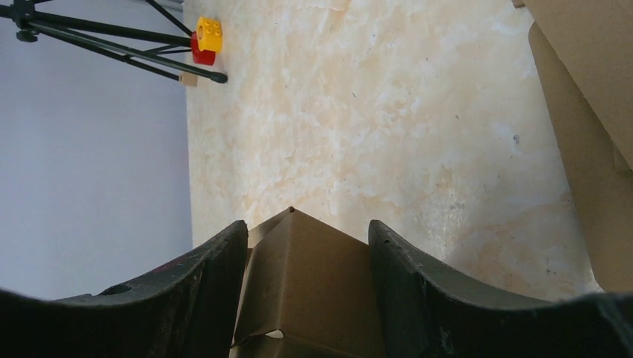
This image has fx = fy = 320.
Query: Point (257,146) and the box at (313,291): which is further from the camera? Answer in JSON.
Result: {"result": "point (257,146)"}
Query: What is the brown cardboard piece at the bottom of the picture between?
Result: The two black gripper fingers.
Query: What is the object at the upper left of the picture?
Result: It is a black stand with several thin legs or rods.
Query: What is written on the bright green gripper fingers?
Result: The gripper fingers are black, not green, and no writing is visible on them.
